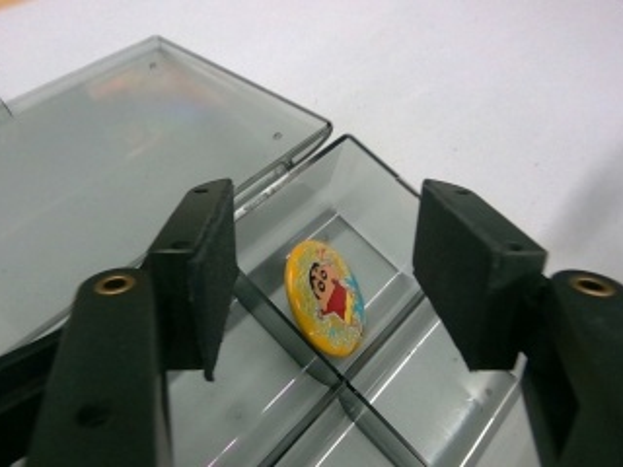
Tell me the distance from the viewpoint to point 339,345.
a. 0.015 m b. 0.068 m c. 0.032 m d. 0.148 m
d.
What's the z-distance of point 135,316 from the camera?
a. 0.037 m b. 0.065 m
b.
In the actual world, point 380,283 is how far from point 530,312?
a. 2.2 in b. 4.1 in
b.
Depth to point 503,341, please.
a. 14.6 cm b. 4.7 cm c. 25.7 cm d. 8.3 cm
d.
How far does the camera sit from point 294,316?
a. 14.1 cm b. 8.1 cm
a.
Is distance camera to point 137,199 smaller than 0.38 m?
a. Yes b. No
a.
